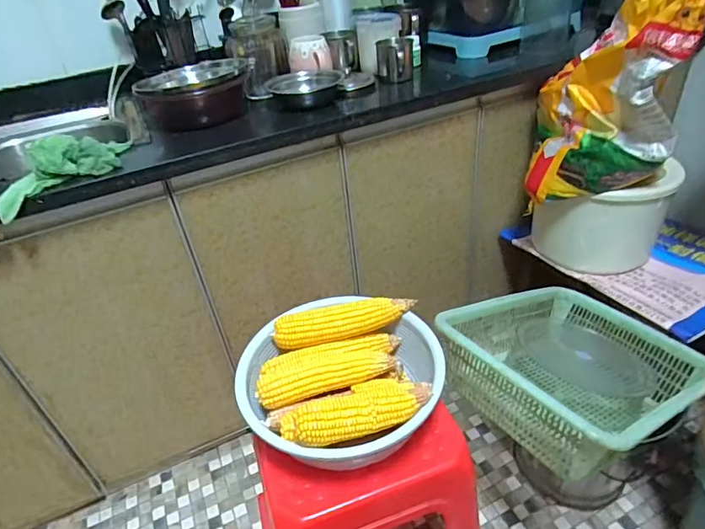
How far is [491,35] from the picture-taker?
1.133 metres

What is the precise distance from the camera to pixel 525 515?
103.5cm

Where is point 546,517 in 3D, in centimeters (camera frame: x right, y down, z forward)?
(42.1, 54.9, 102.6)

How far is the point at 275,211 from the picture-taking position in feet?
3.140

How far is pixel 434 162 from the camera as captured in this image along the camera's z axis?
3.491 ft

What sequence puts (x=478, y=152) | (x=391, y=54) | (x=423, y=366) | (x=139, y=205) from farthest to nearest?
(x=478, y=152) > (x=391, y=54) > (x=139, y=205) > (x=423, y=366)

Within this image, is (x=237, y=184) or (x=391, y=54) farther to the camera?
(x=391, y=54)

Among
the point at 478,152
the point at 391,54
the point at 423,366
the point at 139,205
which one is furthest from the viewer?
the point at 478,152

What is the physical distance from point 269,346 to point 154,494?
694 millimetres

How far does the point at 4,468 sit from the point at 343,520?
817 mm

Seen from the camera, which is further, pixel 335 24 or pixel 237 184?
pixel 335 24

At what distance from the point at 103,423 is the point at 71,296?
13.87 inches

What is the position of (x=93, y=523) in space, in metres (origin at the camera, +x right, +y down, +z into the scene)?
(-0.625, 0.625, 1.118)

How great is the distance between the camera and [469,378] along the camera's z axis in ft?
2.675

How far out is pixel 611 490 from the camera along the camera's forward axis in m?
1.031

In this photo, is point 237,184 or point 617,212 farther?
point 617,212

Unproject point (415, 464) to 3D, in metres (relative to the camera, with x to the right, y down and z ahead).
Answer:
(0.088, 0.280, 0.657)

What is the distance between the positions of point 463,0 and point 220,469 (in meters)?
1.294

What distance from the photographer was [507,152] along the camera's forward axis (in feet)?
3.797

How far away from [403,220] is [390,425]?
0.612 m

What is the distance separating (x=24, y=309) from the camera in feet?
2.701

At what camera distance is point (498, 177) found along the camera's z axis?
1.195 meters

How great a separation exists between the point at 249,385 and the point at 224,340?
1.329 ft
